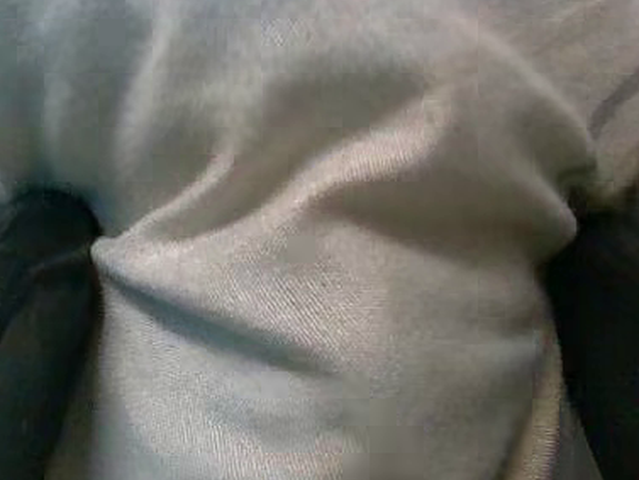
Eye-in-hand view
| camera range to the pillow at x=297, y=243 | 7.3 cm |
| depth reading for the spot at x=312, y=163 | 7.2 cm |
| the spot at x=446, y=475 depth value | 7.8 cm |
